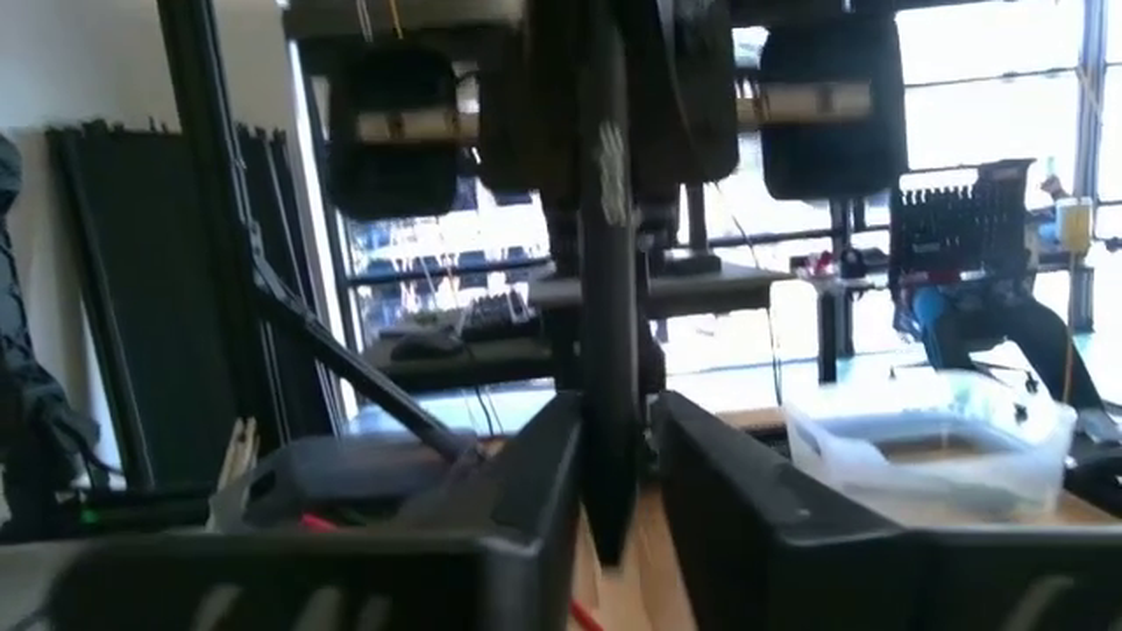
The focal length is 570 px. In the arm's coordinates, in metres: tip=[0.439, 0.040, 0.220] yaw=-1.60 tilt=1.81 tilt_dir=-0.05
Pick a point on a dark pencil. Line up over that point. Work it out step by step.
Dark pencil: pixel (609, 335)
Going straight down, the gripper lands at: (626, 412)
Error right in the picture ≈ -0.003 m
Error up in the picture ≈ -0.005 m (measured parallel to the ground, though from here the point appears above the landing spot)
Picture right, in the arm's axes = (cos(yaw), sin(yaw)) = (cos(-1.60), sin(-1.60)) = (-0.029, -1.000)
Picture up, in the arm's axes = (-sin(yaw), cos(yaw)) = (1.000, -0.029)
Move = error right × picture right + error up × picture up = -0.003 × (-0.029, -1.000) + (-0.005) × (1.000, -0.029) = (-0.005, 0.003) m
Target = tip + move = (0.439, 0.040) + (-0.005, 0.003) = (0.434, 0.043) m
Distance to move = √((-0.005)² + 0.003²) = 0.006 m
Lined up already (within 0.02 m)? 0.006 < 0.02, so yes
